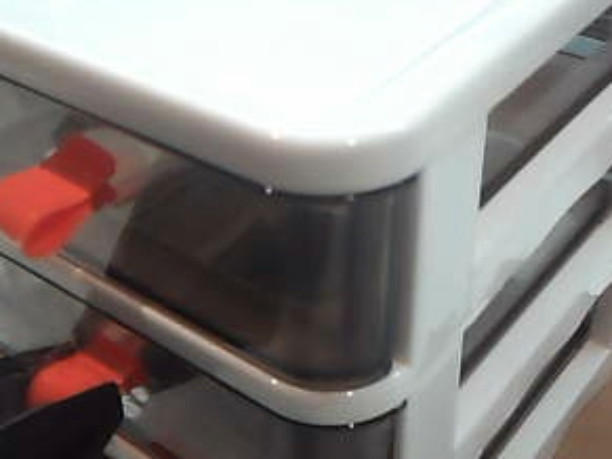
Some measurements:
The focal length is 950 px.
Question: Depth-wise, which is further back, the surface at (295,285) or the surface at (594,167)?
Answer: The surface at (594,167)

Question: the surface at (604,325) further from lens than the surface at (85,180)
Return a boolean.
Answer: True

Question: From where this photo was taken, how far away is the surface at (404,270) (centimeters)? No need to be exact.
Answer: Approx. 16 centimeters

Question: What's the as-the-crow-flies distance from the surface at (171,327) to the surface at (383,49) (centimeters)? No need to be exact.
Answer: Approx. 7 centimeters

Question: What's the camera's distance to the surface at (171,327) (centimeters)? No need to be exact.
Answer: Approx. 18 centimeters

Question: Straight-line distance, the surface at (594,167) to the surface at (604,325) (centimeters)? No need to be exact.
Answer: Approx. 9 centimeters

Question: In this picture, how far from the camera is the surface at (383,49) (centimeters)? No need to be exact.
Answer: Approx. 16 centimeters

